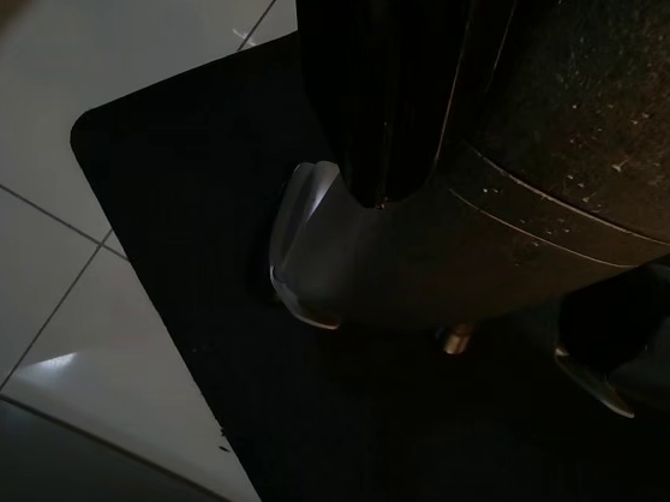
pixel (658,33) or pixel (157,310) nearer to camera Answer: pixel (658,33)
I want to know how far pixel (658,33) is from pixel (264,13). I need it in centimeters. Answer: approximately 61.9 cm
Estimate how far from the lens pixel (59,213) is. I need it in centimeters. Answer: approximately 55.5 cm
